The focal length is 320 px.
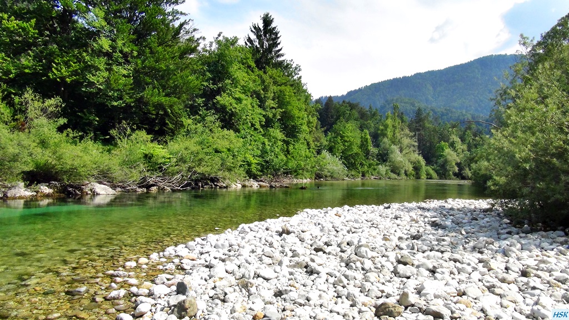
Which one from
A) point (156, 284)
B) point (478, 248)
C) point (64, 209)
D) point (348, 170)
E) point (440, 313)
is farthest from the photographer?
point (348, 170)

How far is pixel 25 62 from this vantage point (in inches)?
917

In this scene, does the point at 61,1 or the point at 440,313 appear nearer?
the point at 440,313

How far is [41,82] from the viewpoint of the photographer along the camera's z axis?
82.9ft

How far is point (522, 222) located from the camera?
28.0ft

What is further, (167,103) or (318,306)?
(167,103)

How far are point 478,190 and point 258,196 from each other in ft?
80.0

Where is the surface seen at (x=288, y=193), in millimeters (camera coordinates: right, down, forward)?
(304, 2455, 23281)

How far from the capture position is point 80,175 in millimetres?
17156

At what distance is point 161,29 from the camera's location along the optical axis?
88.9 ft

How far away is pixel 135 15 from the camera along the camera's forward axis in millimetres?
27078

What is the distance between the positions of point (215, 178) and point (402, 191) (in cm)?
1662

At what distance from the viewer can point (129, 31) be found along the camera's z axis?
86.8 feet

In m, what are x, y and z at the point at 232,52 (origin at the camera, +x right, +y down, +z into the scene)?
(-5.13, -10.61, 31.47)

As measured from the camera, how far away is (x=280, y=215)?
1256 cm

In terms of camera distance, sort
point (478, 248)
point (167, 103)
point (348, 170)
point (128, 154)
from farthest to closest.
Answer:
point (348, 170) > point (167, 103) > point (128, 154) > point (478, 248)

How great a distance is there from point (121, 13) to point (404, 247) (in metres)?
29.2

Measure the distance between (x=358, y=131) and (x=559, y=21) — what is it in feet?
180

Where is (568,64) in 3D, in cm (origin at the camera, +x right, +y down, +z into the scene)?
(861, -290, 966)

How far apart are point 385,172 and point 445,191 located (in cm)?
4065

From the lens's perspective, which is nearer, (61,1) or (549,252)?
(549,252)

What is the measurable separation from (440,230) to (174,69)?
82.0ft

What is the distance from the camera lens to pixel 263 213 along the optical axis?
13.1 meters
